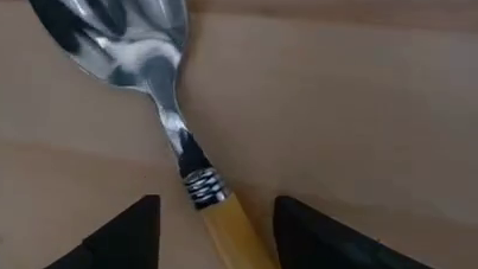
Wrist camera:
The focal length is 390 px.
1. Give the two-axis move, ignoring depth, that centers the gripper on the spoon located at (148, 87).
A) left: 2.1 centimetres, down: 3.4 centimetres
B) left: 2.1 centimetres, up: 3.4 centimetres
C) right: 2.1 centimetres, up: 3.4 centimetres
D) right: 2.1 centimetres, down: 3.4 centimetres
B
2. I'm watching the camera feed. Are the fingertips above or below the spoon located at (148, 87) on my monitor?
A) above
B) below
B
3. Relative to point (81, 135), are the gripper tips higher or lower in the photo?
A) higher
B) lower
B
